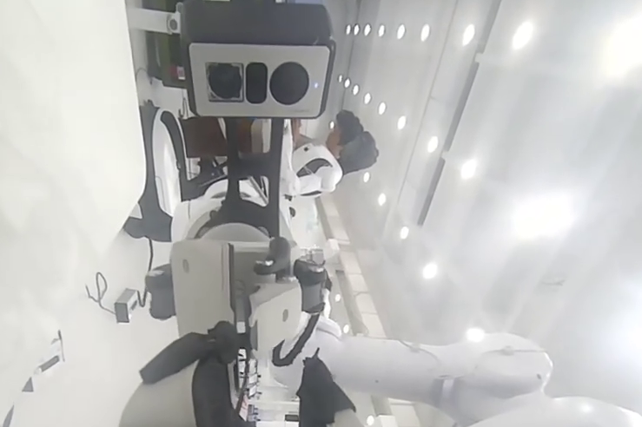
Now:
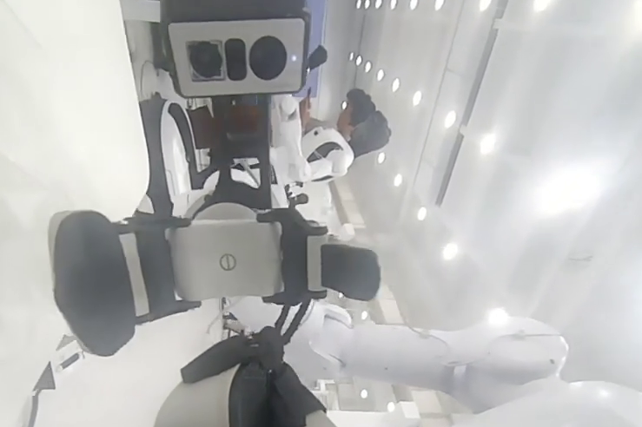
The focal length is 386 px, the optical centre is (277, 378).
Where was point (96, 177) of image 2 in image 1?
[95, 176]
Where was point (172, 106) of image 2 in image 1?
[164, 114]
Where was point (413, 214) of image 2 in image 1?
[395, 233]
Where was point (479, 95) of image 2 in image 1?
[461, 122]
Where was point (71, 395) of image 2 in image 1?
[49, 400]
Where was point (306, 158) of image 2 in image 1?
[296, 173]
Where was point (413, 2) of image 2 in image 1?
[399, 32]
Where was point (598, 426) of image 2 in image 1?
out of view
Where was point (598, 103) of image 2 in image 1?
[571, 137]
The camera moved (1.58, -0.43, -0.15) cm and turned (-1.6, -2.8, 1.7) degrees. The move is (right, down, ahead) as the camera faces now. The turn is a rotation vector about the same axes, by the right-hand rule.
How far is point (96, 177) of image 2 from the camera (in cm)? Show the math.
Same point in image 1: (95, 176)
Lens distortion: small
With the camera's turn undone = (95, 176) rotated by (1.6, 2.8, -1.7) degrees = (109, 172)
Disparity in x = 109 - 96 = 13 px
Pixels from centre = 109 - 277 = -168 px
Depth = (focal length · move right - pixels from centre · move ahead) / disparity = (386 · 1.58 - (-168) · (-0.15)) / 13 = (609.88 - 25.2) / 13 = 584.68 / 13 = 45.0 cm
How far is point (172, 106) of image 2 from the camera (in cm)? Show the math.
Same point in image 1: (164, 114)
Lens distortion: small
With the camera's turn undone = (164, 114) rotated by (1.6, 2.8, -1.7) degrees = (174, 105)
Disparity in x = 174 - 172 = 2 px, too small to triangulate
Depth ≈ 208.5 cm
